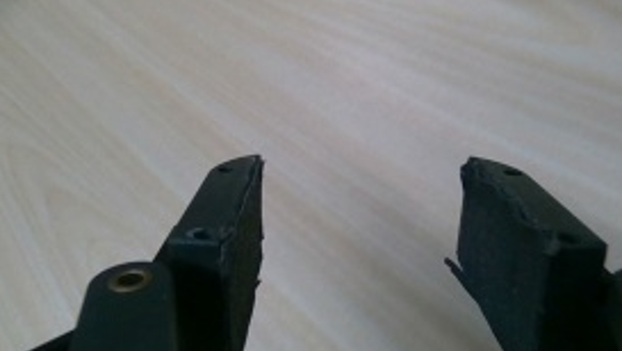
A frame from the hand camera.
I'm trying to figure out if the surface at 288,210 or the surface at 51,39 is closer to the camera. Which?

the surface at 288,210

I'm trying to figure out if the surface at 37,96 or the surface at 331,235 is closer to the camera. Which?

the surface at 331,235

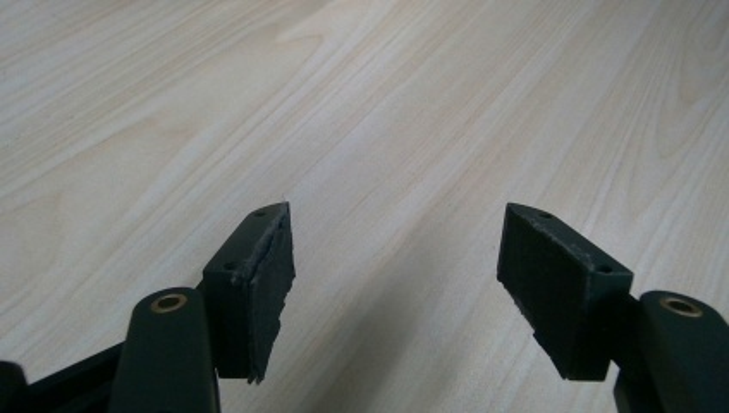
I'm trying to figure out if the surface at 674,248 or the surface at 654,109 is closer to the camera. Which?

the surface at 674,248

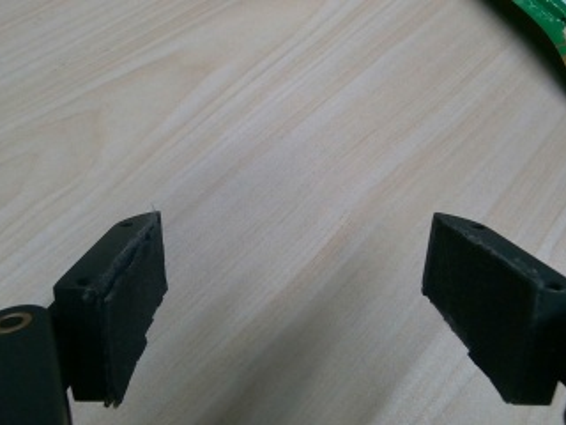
I'm trying to figure out if the surface at 490,54 or the surface at 260,344 is closer to the camera. Which?

the surface at 260,344

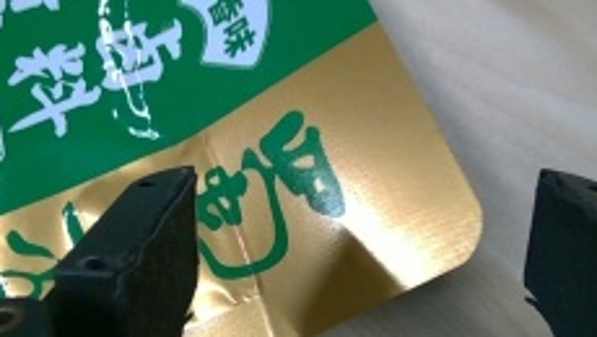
I'm trying to figure out if the surface at 84,125 or the surface at 380,203 is closer to the camera. Which?

the surface at 380,203

